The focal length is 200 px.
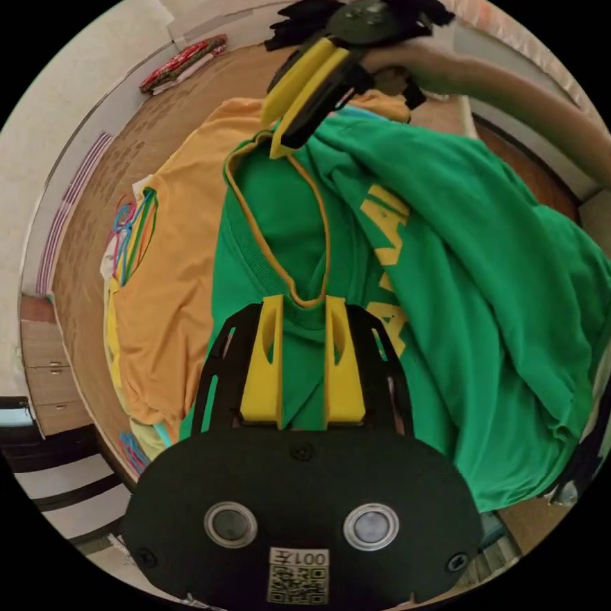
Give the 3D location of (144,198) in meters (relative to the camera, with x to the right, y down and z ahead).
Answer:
(-0.329, -0.212, 0.277)

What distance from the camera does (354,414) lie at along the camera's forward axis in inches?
2.47

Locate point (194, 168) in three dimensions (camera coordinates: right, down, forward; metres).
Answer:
(-0.179, -0.217, 0.235)

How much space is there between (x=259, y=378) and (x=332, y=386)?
0.096 ft

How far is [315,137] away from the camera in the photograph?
0.173 metres

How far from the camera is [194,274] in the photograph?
229 millimetres

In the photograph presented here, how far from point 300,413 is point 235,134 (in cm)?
38.8

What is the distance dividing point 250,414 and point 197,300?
204 millimetres

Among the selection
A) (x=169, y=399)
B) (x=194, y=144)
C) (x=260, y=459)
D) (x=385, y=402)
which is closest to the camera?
(x=260, y=459)

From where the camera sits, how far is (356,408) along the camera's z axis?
6.4 cm

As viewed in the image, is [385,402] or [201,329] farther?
[201,329]

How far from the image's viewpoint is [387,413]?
62mm

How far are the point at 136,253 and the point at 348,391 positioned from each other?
391mm

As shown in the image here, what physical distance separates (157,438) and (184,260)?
32.2 centimetres

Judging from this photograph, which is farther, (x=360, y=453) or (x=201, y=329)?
(x=201, y=329)

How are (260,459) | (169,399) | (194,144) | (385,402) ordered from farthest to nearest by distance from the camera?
(194,144) → (169,399) → (385,402) → (260,459)

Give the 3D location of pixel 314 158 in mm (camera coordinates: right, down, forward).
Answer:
(9, -149, 165)

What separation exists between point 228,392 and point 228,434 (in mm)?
21

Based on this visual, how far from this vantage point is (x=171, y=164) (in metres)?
0.255

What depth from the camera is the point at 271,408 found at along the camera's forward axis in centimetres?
6.5

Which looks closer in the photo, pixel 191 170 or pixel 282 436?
pixel 282 436

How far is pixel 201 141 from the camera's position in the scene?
0.244 m

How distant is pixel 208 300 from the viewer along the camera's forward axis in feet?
0.724
